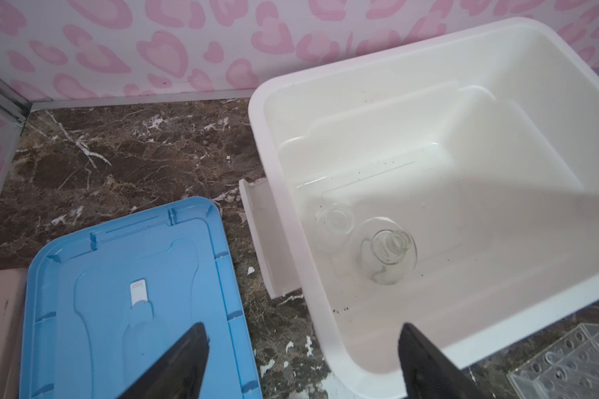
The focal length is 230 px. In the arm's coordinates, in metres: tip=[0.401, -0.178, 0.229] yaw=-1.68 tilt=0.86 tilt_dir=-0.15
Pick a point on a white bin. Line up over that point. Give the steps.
White bin: at (465, 134)
Going straight down, the gripper lands at: (291, 317)
Gap right in the picture ~ 0.256 m
Gap up in the picture ~ 0.231 m
Picture right, in the arm's axes = (cos(yaw), sin(yaw)) = (cos(-1.68), sin(-1.68)) = (-0.109, -0.994)
Picture up, in the arm's axes = (-sin(yaw), cos(yaw)) = (0.994, -0.109)
Move = gap right * picture right + gap up * picture up = 0.256 * (-0.109, -0.994) + 0.231 * (0.994, -0.109) = (0.202, -0.280) m
Goal = tip + move = (0.401, -0.178) + (0.202, -0.280) = (0.603, -0.458) m
Distance to move = sqrt(0.202**2 + (-0.280)**2) = 0.345 m
Already lined up (within 0.02 m)? 0.345 >= 0.02, so no
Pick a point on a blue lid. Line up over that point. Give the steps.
Blue lid: at (132, 278)
Going straight down, the gripper lands at: (291, 317)
Gap right in the picture ~ -0.209 m
Gap up in the picture ~ 0.045 m
Picture right, in the arm's axes = (cos(yaw), sin(yaw)) = (cos(-1.68), sin(-1.68)) = (-0.109, -0.994)
Picture up, in the arm's axes = (-sin(yaw), cos(yaw)) = (0.994, -0.109)
Move = gap right * picture right + gap up * picture up = -0.209 * (-0.109, -0.994) + 0.045 * (0.994, -0.109) = (0.068, 0.203) m
Goal = tip + move = (0.401, -0.178) + (0.068, 0.203) = (0.469, 0.025) m
Distance to move = sqrt(0.068**2 + 0.203**2) = 0.214 m
Already lined up (within 0.02 m)? 0.214 >= 0.02, so no
